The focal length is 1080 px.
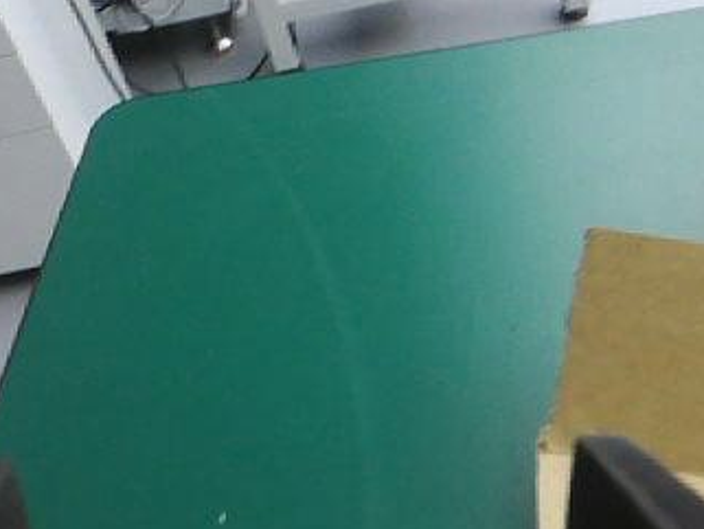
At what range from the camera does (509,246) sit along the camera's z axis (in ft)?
1.79

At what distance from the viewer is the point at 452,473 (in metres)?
0.46

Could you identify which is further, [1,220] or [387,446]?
[1,220]

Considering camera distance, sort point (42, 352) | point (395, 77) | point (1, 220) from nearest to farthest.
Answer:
point (42, 352) < point (395, 77) < point (1, 220)

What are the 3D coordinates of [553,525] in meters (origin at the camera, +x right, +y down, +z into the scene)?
(0.078, 0.102, 0.432)

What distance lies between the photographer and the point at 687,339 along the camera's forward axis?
409 millimetres

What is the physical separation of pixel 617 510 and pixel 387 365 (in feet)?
1.33

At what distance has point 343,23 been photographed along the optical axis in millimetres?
2119

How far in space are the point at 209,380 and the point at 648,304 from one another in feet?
0.71

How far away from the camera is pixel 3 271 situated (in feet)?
5.93

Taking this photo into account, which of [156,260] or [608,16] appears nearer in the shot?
[156,260]

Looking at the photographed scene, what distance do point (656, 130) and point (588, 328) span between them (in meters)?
0.21

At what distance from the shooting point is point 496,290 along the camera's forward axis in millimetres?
526

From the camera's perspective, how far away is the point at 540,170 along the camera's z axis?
58.0 cm

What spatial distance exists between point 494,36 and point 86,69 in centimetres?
73.7

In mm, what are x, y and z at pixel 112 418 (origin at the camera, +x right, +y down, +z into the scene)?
(-115, 74, 519)

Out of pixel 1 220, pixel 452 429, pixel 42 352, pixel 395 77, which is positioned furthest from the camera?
pixel 1 220

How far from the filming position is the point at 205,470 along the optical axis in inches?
19.14

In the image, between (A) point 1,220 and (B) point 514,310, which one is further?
(A) point 1,220

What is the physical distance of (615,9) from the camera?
6.329 feet

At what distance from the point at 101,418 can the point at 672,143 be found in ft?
1.06

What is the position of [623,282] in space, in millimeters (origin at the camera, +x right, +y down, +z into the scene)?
(99, 6, 406)

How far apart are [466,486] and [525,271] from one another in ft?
0.41
